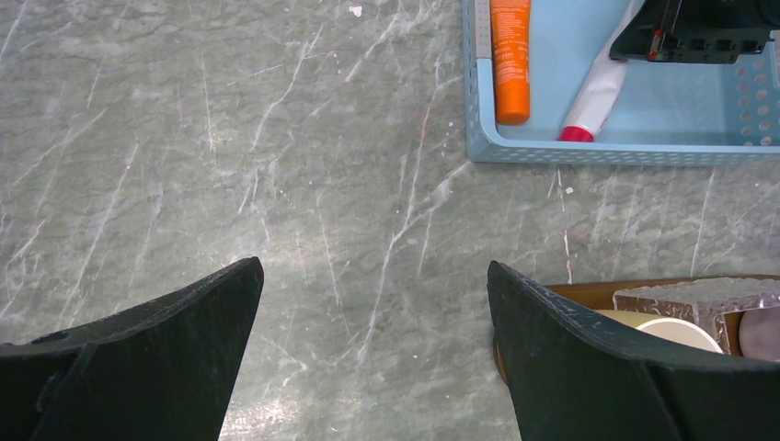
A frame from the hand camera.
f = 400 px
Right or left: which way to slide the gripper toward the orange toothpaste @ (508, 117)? right
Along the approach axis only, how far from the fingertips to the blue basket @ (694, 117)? approximately 25 cm
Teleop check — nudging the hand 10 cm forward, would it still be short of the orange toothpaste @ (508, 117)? yes
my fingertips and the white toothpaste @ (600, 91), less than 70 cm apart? yes
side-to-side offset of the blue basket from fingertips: right 31 cm
